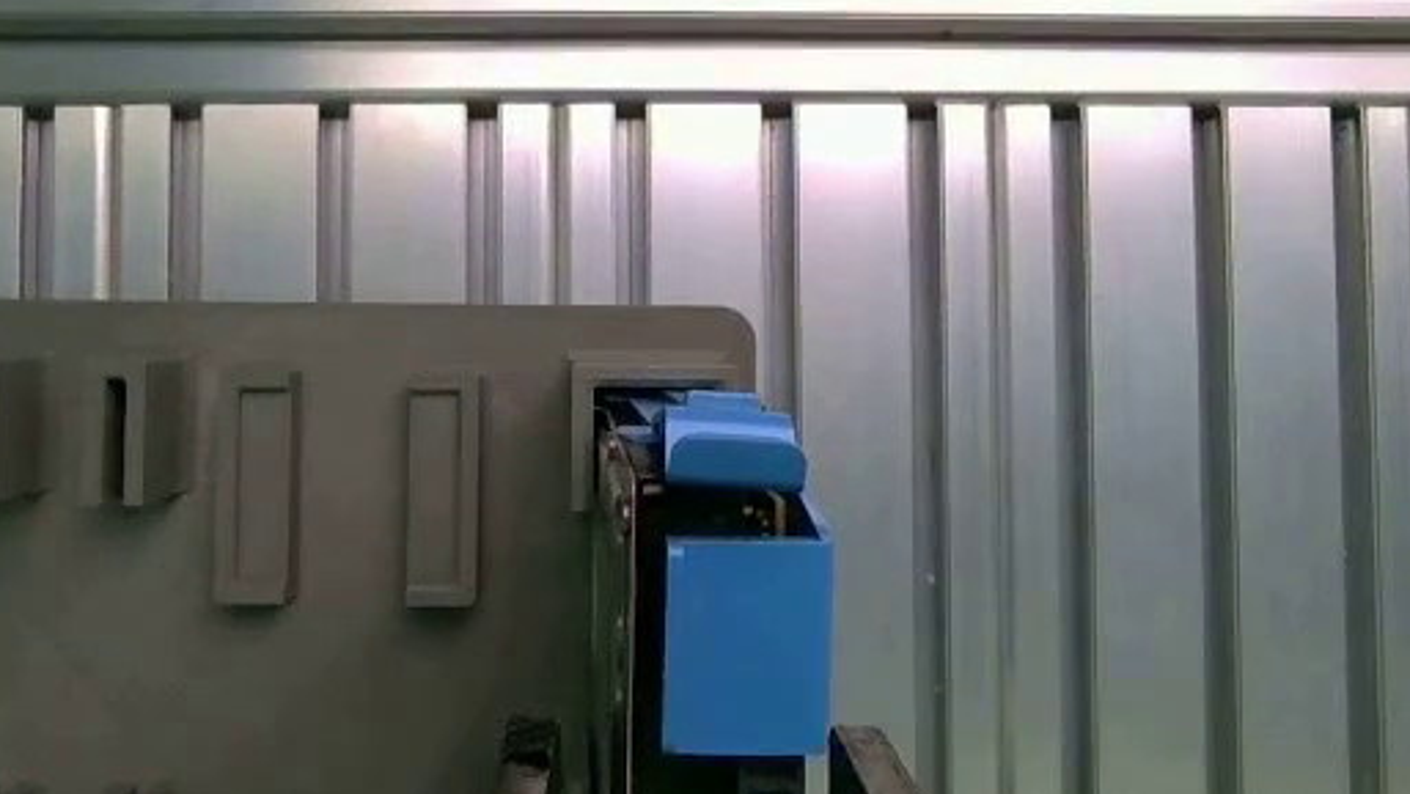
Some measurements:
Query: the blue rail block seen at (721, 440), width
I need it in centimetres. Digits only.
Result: 1.6
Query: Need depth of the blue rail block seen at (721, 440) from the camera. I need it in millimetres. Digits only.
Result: 130
